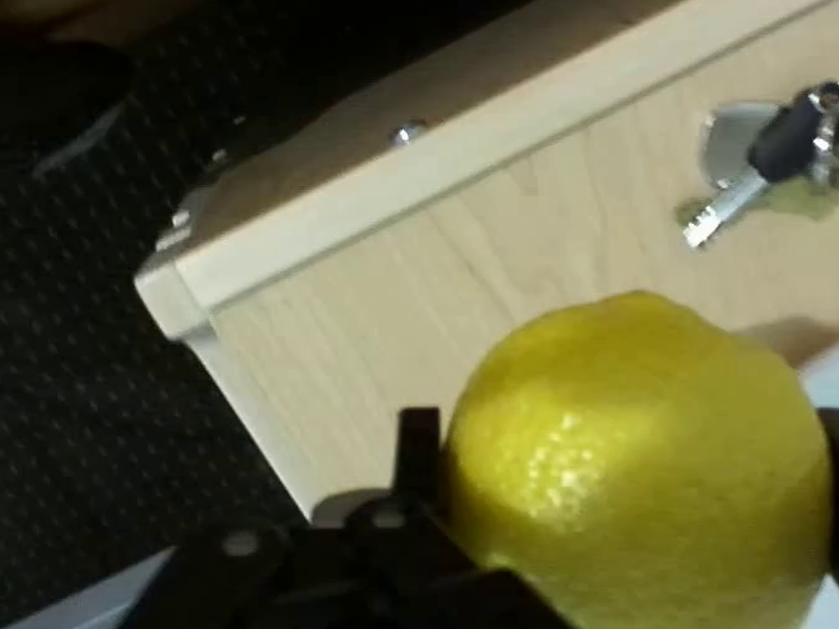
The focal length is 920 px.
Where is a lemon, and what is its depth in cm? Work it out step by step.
Pixel: (638, 457)
Edge pixels: (447, 470), (830, 477)
Span in the image = sqrt((830 - 447)^2 + (477 - 470)^2) = 383 px
Real span: about 5.9 cm
Depth = focal length * real span / span in the image = 920 * 5.9 / 383 = 14.2 cm
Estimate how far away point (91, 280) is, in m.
1.056
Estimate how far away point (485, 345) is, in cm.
29.8
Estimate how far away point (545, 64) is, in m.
0.277
